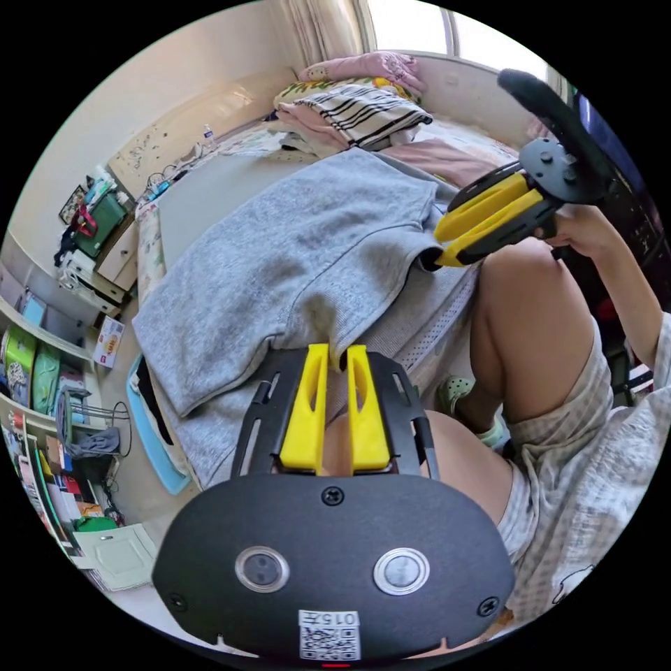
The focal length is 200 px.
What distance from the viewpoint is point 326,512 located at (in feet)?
0.134

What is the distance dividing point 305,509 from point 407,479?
3.1 cm

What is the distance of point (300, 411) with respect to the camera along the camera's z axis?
0.078m

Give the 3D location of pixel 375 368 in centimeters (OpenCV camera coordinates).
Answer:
(1.9, 1.3, 10.0)

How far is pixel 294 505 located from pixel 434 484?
4.1 centimetres

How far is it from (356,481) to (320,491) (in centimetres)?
1.1

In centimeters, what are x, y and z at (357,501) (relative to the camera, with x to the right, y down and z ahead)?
(0.5, 4.4, 4.4)

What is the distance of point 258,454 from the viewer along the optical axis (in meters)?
0.060

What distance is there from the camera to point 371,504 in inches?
1.68

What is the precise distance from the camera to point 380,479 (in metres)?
0.049

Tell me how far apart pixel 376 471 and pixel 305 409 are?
38mm

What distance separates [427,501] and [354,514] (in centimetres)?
2.1

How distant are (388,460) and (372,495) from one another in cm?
1.8

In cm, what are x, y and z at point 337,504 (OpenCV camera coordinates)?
(-0.1, 4.5, 4.3)

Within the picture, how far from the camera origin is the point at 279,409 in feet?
0.253

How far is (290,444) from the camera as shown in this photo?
2.58 inches

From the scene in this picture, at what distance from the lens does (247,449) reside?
2.50 inches

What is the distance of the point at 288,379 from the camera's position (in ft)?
0.304
